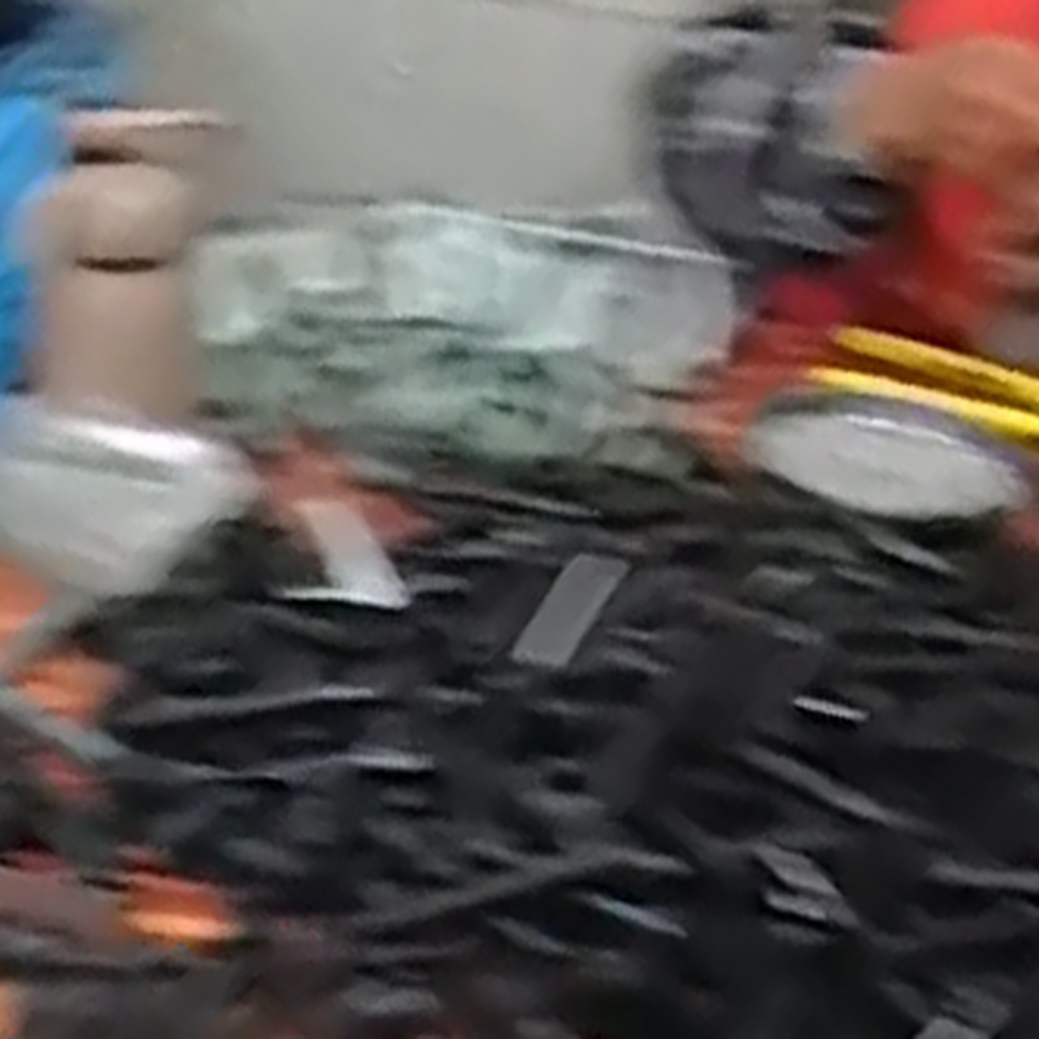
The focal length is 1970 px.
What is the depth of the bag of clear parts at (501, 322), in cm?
107.7
